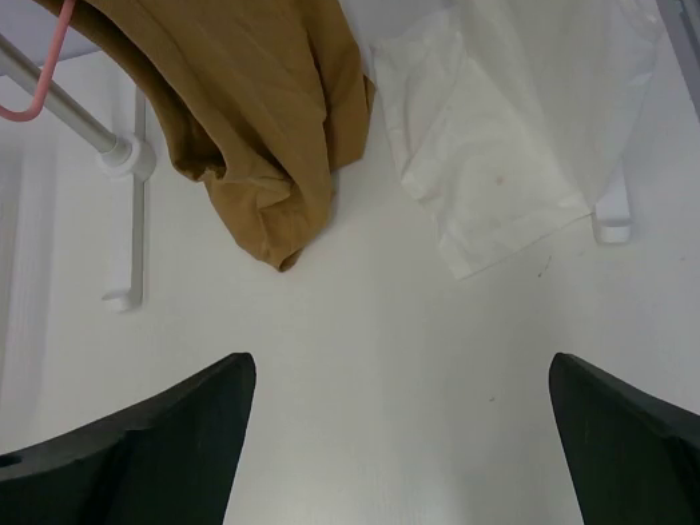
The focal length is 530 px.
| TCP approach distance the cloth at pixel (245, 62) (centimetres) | 29.4 |
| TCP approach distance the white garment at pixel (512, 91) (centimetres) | 40.3 |
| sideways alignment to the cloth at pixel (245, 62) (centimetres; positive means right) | -11.4 |
